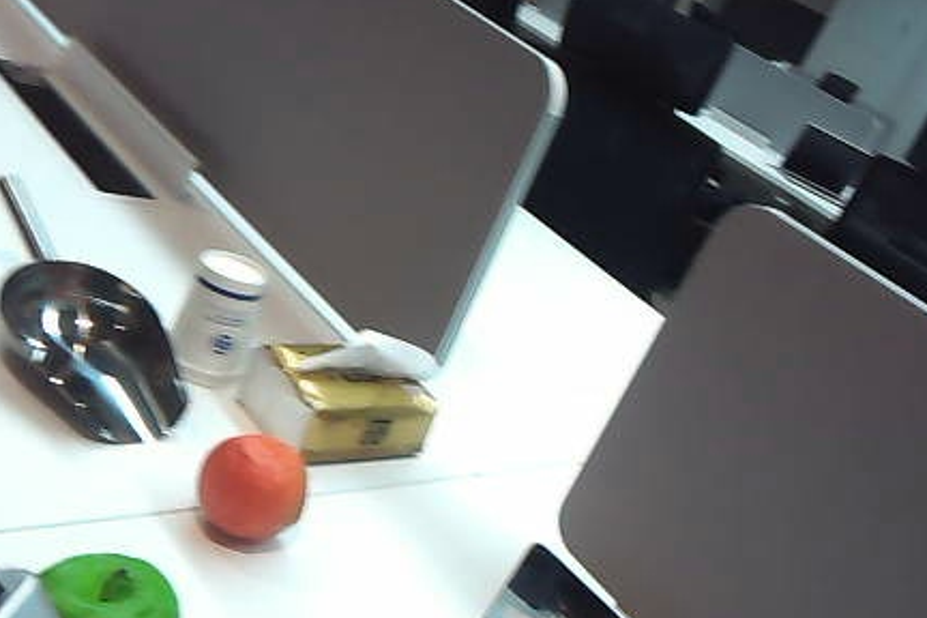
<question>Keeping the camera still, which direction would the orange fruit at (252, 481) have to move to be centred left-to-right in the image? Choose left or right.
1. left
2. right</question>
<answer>2</answer>
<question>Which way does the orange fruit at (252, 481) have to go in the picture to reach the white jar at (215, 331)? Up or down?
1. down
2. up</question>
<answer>2</answer>
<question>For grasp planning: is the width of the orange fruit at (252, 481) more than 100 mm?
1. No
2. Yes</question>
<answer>1</answer>
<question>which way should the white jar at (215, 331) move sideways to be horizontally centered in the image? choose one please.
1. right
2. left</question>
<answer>1</answer>
